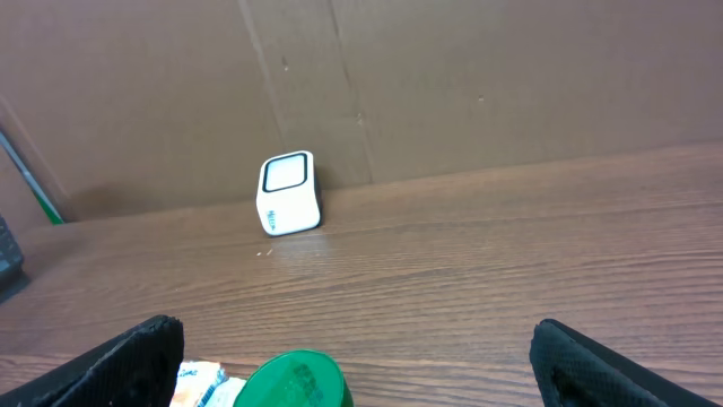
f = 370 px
Estimate how far from the lens pixel <649, 310> is.
[a] 7 inches [b] 11 inches
=> [b] 11 inches
Looking at this photo, what's the depth of pixel <398, 85>?
[a] 36 inches [b] 22 inches
=> [b] 22 inches
How far back from the lens is pixel <42, 283>?
[a] 11 inches [b] 51 inches [c] 24 inches
=> [c] 24 inches
Can you tell if pixel <689, 45> is closer to the camera than pixel <610, 389>?
[a] No [b] Yes
=> [a] No
Any idea how far pixel <689, 45> is from pixel <649, 310>?
[a] 10 inches [b] 15 inches
=> [b] 15 inches
Does pixel <514, 176> sit beyond the 10 inches mark from the camera?
[a] Yes [b] No
=> [a] Yes
Find the distance between pixel <661, 138> and the camera.
[a] 20 inches [b] 38 inches [c] 11 inches
=> [a] 20 inches
